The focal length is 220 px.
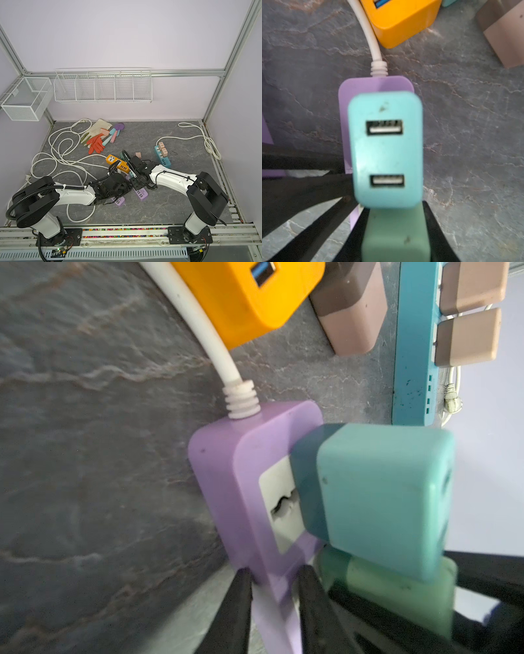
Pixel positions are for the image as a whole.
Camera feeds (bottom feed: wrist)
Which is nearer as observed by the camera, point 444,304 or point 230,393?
point 230,393

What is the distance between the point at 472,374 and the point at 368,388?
0.476 m

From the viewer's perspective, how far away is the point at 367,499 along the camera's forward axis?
6.5cm

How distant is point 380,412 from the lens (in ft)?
0.712

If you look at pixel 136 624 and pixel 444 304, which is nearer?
pixel 136 624

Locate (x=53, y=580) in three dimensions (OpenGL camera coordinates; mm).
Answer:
(-60, -33, -66)

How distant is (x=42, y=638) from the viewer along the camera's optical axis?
6.6 cm

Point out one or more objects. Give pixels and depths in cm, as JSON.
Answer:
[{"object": "teal plug", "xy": [384, 496], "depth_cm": 6.1}, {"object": "purple power strip", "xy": [223, 472], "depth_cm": 7.1}]

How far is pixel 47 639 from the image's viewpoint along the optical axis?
6.7cm

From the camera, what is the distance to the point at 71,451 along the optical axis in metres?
0.065

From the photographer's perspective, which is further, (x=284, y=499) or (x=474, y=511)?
(x=474, y=511)

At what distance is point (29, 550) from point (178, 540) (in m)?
0.041

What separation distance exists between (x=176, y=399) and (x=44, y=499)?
0.047m

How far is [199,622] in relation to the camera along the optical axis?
101 mm

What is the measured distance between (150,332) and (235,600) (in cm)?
8.8

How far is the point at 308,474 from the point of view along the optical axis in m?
0.077

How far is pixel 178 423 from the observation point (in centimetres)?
8.5

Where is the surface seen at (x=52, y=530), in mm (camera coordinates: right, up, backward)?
(-59, -19, -65)
